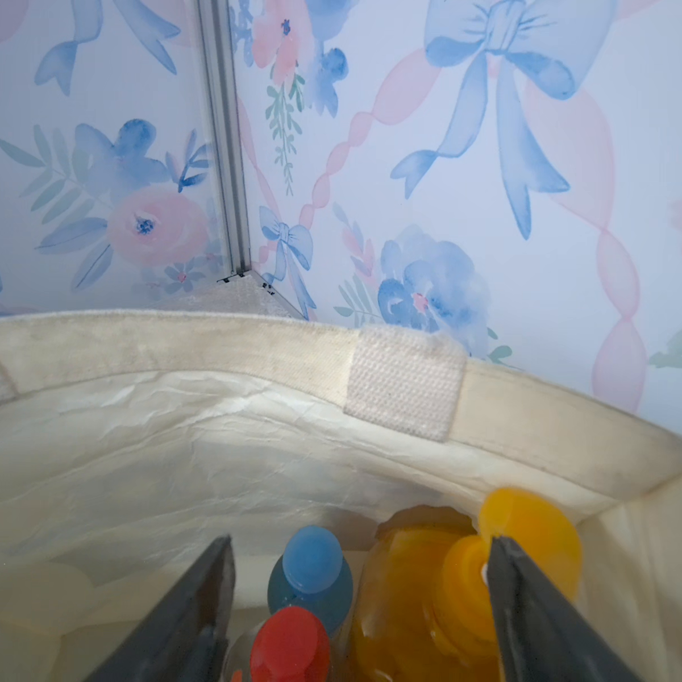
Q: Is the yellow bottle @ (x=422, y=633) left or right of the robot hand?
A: right
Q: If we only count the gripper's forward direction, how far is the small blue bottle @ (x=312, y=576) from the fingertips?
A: 6.5 cm
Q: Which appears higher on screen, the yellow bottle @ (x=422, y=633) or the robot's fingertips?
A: the robot's fingertips
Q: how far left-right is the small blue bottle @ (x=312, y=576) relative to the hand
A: left by 3.1 cm
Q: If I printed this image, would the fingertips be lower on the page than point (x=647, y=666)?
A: no
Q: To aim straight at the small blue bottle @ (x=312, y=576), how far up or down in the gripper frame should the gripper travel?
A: down by 10.4 cm
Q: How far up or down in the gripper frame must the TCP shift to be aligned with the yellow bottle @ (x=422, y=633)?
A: down by 9.5 cm
